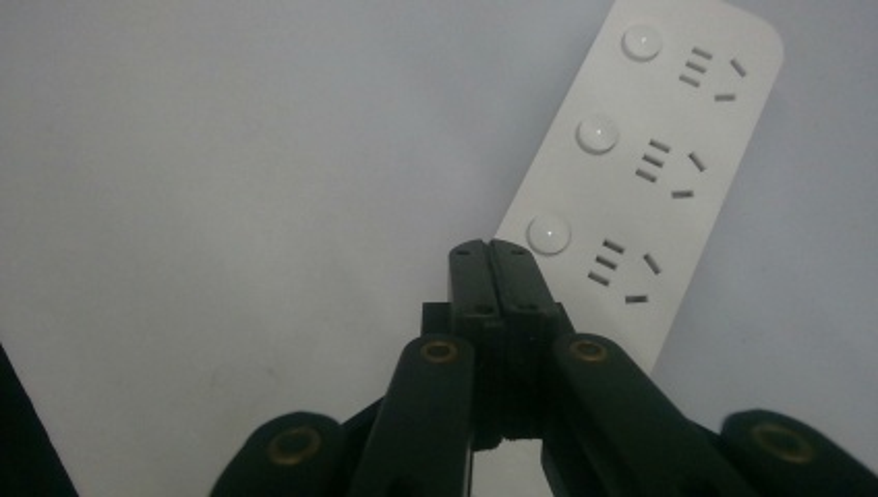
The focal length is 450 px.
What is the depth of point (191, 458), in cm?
17.7
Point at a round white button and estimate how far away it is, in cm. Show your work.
Pixel: (549, 232)
Endpoints: (527, 236), (570, 236)
Size in pixels = 570 − 527 = 43 px
Physical size ≈ 1.5 cm
Distance = focal length × physical size ÷ size in pixels = 450 × 1.5 ÷ 43 = 15.7 cm
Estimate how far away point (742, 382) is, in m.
0.180
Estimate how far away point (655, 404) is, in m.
0.059
